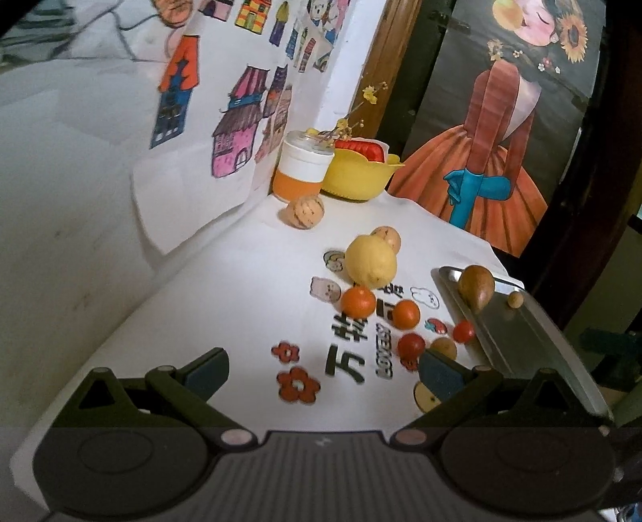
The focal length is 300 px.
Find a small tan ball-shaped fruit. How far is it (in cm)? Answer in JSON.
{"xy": [304, 213], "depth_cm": 37.7}
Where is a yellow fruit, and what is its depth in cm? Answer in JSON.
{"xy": [371, 259], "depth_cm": 29.9}
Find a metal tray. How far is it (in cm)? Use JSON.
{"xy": [520, 341], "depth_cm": 32.5}
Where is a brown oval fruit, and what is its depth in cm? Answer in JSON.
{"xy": [476, 287], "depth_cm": 33.7}
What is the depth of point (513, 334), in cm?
33.5
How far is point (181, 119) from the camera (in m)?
0.17
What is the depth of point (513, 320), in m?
0.36
